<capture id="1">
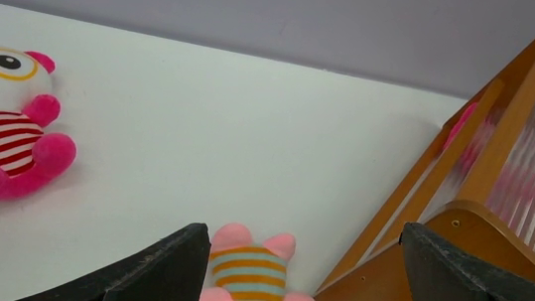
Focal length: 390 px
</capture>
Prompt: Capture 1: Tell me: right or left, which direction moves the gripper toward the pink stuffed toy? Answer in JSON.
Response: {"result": "left"}

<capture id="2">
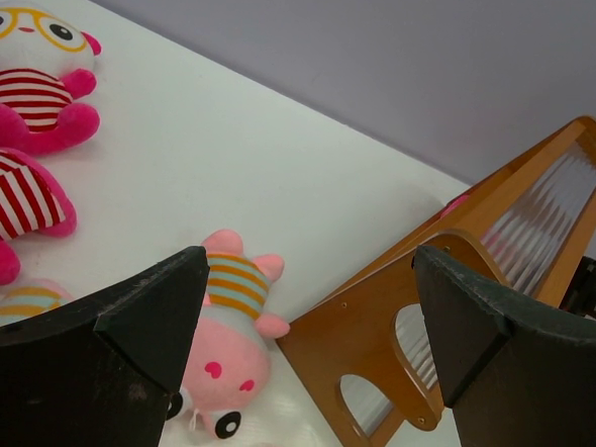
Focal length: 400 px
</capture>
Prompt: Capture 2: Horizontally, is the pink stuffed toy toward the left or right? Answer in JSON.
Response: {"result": "left"}

